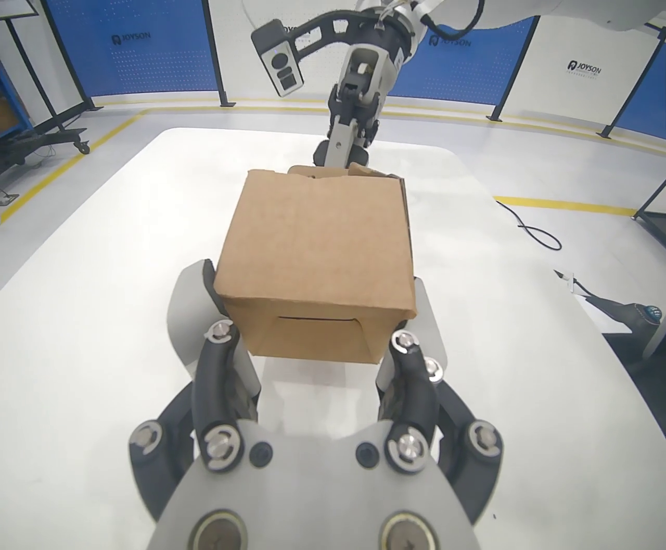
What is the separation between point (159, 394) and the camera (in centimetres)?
17.1

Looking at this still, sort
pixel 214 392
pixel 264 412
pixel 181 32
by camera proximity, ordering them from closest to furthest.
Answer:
pixel 214 392, pixel 264 412, pixel 181 32

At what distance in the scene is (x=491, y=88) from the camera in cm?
248.0

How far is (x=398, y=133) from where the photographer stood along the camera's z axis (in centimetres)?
227.2

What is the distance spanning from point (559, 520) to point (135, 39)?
365.6 centimetres

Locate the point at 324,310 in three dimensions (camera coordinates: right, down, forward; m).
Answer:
(0.003, 0.012, 0.096)

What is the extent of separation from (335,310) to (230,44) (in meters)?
3.165

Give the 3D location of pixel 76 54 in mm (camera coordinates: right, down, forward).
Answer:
(-2428, -2252, 2156)

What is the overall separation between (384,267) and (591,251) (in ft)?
6.136

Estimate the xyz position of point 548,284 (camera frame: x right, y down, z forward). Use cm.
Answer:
(26.7, 0.5, 27.5)

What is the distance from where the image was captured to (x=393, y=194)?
0.400 feet

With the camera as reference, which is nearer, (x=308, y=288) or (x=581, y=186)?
(x=308, y=288)

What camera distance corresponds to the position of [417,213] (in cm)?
34.8

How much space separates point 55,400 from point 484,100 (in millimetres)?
3748

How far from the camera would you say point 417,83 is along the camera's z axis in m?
2.496

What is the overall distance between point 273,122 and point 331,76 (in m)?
0.779

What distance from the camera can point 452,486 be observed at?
0.199ft

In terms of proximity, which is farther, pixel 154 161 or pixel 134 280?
pixel 154 161

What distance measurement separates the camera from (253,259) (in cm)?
10.2

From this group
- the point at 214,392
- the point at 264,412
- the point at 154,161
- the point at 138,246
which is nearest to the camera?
the point at 214,392

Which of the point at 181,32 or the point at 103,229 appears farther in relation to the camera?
the point at 181,32

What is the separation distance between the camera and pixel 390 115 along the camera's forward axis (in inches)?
102.22

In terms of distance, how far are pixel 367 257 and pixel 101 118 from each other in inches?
139.90
